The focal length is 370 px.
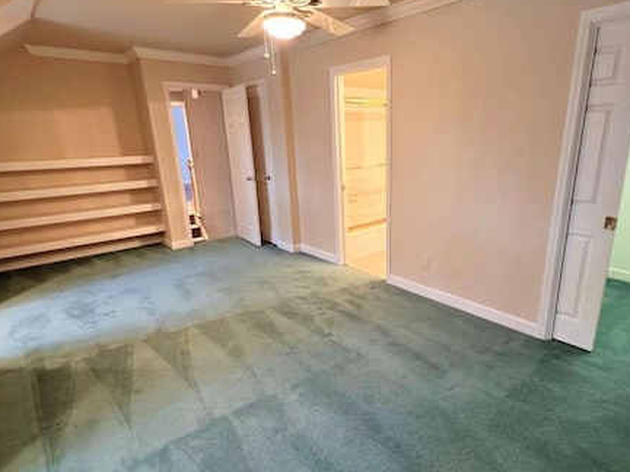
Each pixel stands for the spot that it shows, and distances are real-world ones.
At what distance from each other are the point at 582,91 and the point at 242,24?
9.82ft

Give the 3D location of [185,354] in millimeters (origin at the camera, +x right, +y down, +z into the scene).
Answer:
(-901, 865, 2762)

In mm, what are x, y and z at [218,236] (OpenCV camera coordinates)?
(-1475, 35, 6099)

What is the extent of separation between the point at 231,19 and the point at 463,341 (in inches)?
135

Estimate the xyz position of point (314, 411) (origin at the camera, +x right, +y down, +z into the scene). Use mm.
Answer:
(11, 998, 2067)

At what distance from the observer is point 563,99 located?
222 cm

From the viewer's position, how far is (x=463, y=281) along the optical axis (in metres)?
3.04

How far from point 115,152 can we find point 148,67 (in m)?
1.25

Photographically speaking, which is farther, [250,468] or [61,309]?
[61,309]

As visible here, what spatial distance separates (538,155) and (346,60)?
2.13m

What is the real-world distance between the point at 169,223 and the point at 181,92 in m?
2.02

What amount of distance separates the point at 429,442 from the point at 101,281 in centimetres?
397

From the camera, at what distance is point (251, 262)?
474 centimetres

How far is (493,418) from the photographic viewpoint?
1866 millimetres

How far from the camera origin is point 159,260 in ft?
16.6

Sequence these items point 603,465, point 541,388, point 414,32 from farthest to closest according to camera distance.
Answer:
point 414,32 → point 541,388 → point 603,465

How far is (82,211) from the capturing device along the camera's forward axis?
5.22 meters

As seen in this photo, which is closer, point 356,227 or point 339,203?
point 339,203

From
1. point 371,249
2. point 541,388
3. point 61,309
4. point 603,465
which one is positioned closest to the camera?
point 603,465

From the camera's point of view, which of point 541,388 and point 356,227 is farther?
point 356,227

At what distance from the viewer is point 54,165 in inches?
197

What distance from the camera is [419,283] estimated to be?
3.46 m

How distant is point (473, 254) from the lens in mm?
2923
